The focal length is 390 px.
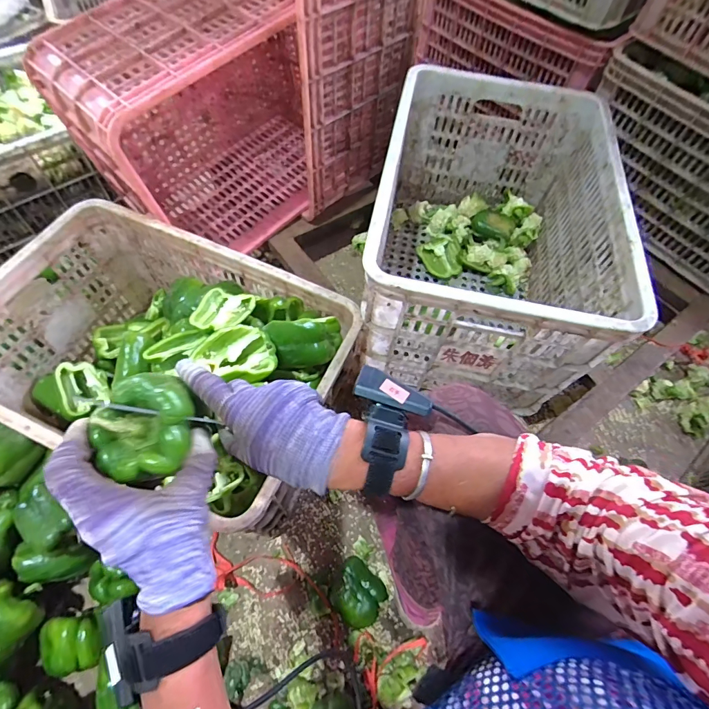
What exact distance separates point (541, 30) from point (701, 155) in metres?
0.442

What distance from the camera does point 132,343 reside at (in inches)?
22.88

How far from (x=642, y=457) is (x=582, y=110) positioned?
0.706m

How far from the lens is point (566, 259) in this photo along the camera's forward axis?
2.283 ft

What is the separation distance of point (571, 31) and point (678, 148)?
337 millimetres

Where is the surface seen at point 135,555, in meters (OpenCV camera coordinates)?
(-0.148, 0.136, 0.264)

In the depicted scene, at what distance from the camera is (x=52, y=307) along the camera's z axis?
67.7 centimetres

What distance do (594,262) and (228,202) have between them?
767mm

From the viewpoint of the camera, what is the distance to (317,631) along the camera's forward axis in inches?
25.35

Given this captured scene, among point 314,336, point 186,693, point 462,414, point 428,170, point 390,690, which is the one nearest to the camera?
point 186,693

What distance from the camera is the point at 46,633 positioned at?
0.555 m

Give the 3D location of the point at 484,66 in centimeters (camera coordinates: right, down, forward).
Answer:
(34.2, -75.6, 102.8)

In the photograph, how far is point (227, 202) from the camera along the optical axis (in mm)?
916

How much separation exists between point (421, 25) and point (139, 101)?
36.71 inches

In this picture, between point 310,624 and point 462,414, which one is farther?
point 310,624

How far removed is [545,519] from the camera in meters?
0.293

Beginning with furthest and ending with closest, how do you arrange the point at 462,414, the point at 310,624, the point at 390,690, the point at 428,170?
the point at 428,170, the point at 310,624, the point at 390,690, the point at 462,414

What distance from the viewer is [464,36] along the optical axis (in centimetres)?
101.8

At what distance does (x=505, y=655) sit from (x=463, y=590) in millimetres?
102

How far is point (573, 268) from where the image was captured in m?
0.664

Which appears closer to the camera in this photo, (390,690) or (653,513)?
(653,513)

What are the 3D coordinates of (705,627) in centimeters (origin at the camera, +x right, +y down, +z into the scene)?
(18.0, 14.0, 20.0)

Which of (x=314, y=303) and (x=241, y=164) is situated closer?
(x=314, y=303)
